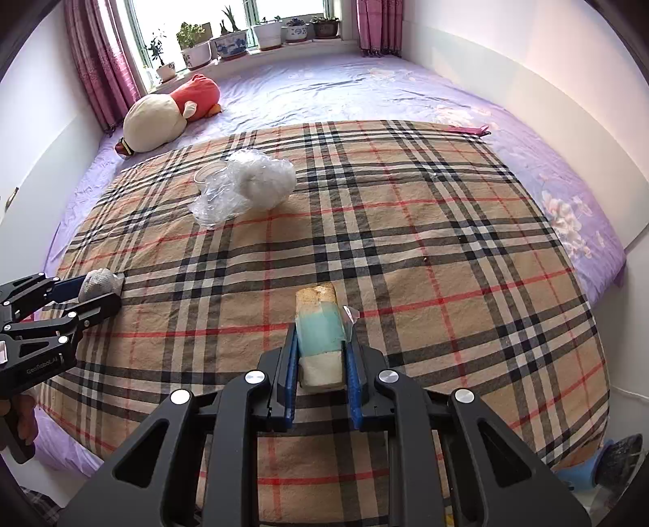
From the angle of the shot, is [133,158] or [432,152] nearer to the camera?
[432,152]

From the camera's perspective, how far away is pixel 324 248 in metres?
0.163

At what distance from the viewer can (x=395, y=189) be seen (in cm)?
19.3

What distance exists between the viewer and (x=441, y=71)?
1011 millimetres

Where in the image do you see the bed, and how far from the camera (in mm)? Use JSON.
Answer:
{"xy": [324, 93], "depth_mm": 916}

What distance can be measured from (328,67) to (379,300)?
5.143ft

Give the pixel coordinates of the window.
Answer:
[201,9]

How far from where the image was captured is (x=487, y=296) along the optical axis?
13.2 cm

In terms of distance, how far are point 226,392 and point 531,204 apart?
0.279m

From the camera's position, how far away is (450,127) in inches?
10.81

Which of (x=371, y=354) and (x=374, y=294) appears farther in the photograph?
(x=374, y=294)

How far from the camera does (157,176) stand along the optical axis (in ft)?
0.852

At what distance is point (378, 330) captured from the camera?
0.128 meters

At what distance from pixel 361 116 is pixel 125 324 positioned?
91.3cm

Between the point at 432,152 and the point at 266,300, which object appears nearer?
the point at 266,300

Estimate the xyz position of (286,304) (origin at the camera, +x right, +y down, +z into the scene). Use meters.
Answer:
(-0.022, 0.022, 0.142)

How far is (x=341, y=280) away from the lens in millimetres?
148

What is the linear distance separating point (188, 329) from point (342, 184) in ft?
0.528

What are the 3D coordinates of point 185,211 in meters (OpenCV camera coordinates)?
(-0.129, -0.051, 0.204)
